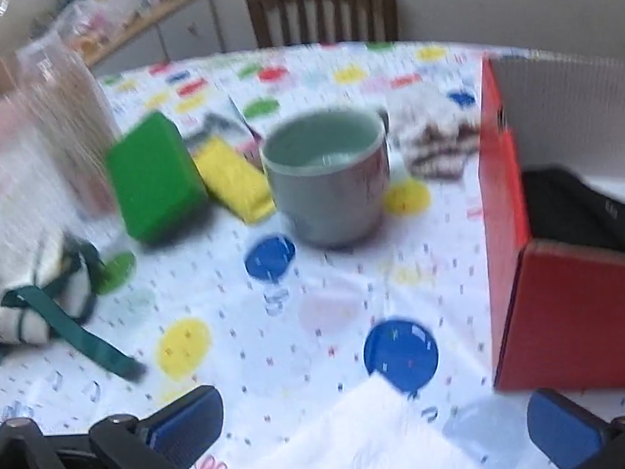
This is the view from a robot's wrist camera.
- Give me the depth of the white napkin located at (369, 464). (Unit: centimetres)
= 22.5
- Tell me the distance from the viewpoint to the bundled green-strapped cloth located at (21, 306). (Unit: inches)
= 11.2
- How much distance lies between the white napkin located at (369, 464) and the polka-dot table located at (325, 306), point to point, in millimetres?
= 112
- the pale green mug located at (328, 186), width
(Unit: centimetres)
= 8.0
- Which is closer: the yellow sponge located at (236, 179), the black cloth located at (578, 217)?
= black cloth
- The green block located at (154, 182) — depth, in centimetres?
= 34.5
